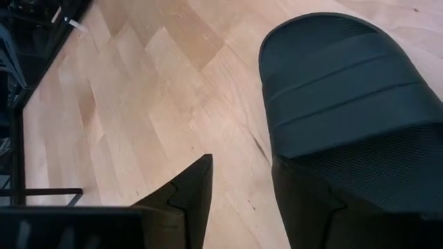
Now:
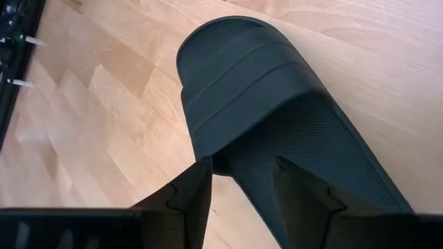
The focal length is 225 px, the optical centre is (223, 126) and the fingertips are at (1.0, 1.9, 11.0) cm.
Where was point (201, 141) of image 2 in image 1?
[283, 140]
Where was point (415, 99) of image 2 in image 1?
out of view
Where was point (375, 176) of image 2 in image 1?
out of view
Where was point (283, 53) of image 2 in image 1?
[407, 69]
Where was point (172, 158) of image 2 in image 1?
[220, 142]
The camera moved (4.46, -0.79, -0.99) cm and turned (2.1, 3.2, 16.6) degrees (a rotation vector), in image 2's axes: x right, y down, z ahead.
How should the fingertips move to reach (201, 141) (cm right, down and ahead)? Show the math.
Match in image 1: (283, 140)
Lens distortion: small
Without the rotation = (283, 140) rotated by (-2.1, -3.2, -16.6) degrees = (273, 132)
Shift in x = 273 - 201 = 72 px
Pixels from centre = 273 - 223 = 50 px
Depth = (focal length × move right - pixels from centre × move ahead) / shift = (225 × 4.46 - 50 × (-0.99)) / 72 = (1003.5 - (-49.5)) / 72 = 1053 / 72 = 14.6 cm
Right of the camera = (x - centre x) × depth / focal length = (201 - 223) × 14.6 / 225 = -1.4 cm
Down from the camera = (y - centre y) × depth / focal length = (141 - 126) × 14.6 / 225 = 1.0 cm
Offset = (right, down, depth) - fingertips = (-1.4, 1.0, 14.6) - (1.0, 1.9, 11.0) = (-2.4, -0.9, 3.6) cm
Would closing now pinch that exact spot? no
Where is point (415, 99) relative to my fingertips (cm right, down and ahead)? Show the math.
Match in image 1: out of view, so can't triangulate
Depth ≈ 13.5 cm
Right of the camera ≈ 11.7 cm
Down from the camera ≈ -1.7 cm
Offset = (right, down, depth) - fingertips = (11.7, -1.7, 13.5) - (1.0, 1.9, 11.0) = (10.7, -3.6, 2.5) cm
Would closing now pinch that exact spot? no
